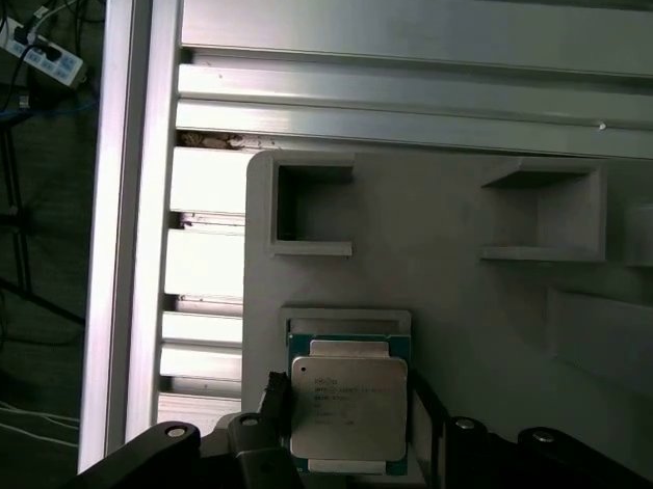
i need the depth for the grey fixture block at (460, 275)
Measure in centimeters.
Roughly 18.9 centimeters.

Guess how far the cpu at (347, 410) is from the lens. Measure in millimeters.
Roughly 149 millimeters.

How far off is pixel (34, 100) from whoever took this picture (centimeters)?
Roughly 100.6 centimeters.

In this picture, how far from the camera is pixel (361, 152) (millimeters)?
Roughly 198 millimeters.

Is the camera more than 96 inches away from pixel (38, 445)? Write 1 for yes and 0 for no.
0

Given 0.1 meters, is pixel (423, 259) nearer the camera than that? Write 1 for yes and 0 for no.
0

